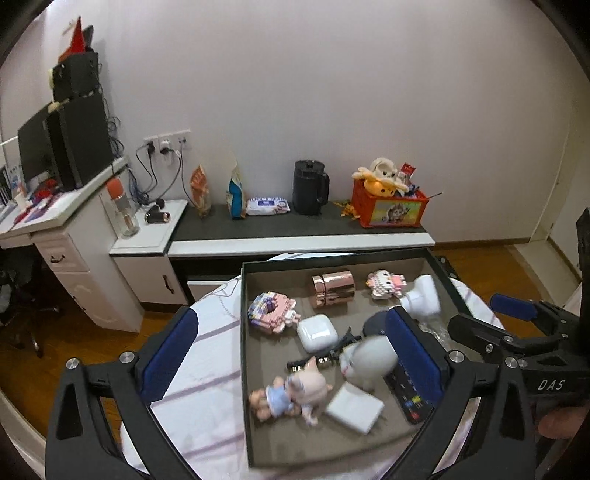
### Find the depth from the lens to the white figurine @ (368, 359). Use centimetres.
18.1 centimetres

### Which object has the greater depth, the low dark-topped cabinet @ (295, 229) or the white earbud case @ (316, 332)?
the low dark-topped cabinet

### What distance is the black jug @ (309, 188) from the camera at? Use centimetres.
95.4 centimetres

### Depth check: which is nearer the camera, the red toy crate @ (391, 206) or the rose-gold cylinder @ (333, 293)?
the rose-gold cylinder

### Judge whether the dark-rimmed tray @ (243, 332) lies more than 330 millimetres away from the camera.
no

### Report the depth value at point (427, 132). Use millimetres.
943 millimetres

